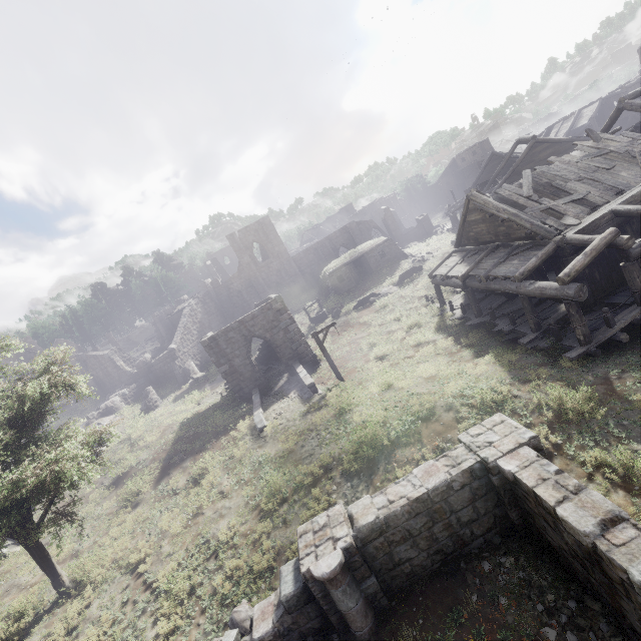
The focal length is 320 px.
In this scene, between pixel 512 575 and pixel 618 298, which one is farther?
pixel 618 298

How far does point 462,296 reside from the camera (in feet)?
73.7

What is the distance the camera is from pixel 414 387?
14.2m

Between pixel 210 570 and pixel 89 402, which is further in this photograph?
pixel 89 402

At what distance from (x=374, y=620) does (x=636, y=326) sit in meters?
13.6

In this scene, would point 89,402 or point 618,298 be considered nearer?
point 618,298

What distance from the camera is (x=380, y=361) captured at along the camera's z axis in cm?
1898

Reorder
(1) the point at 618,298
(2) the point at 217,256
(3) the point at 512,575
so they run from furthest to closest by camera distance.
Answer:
(2) the point at 217,256 → (1) the point at 618,298 → (3) the point at 512,575

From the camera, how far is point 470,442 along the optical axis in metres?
7.86

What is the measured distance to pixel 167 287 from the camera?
48.7 m

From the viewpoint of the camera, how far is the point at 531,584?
6.65 meters

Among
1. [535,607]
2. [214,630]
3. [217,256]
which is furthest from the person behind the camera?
[217,256]

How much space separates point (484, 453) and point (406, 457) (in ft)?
13.6

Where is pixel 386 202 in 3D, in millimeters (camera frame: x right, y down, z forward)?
(14239, -25542, 69562)

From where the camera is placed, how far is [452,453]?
7895 mm

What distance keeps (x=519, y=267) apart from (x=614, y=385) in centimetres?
616

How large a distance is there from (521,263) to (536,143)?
64.7ft

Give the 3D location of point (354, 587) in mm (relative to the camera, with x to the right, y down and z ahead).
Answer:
(721, 5732, 6883)

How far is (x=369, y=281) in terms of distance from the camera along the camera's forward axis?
114ft

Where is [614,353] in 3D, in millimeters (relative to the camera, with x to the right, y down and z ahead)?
(10254, 1135, 11180)

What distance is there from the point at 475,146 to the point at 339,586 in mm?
81377

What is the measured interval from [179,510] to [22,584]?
277 inches

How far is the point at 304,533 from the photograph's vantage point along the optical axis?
7816 millimetres
